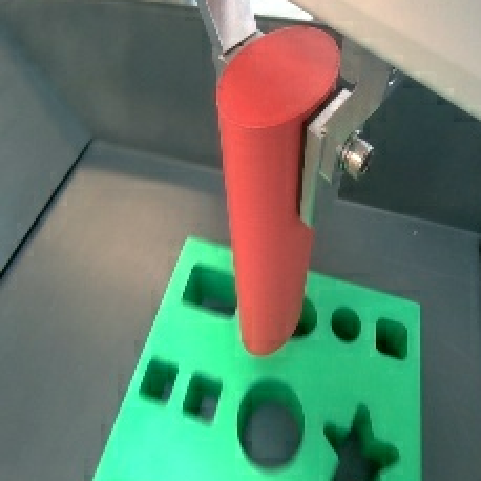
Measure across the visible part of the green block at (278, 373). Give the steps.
True span ≈ 23.6 cm
Endpoints: (135, 373), (419, 373)
Apparent span = 419 - 135 = 284 px
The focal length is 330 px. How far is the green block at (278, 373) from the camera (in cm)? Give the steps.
Depth = focal length · true span / apparent span = 330 · 23.6 / 284 = 27.4 cm
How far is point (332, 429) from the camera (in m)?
0.258
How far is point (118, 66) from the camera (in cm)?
40.2
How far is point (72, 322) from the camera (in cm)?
35.3
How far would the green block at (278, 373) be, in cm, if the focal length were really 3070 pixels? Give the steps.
Depth = focal length · true span / apparent span = 3070 · 23.6 / 284 = 255.1 cm
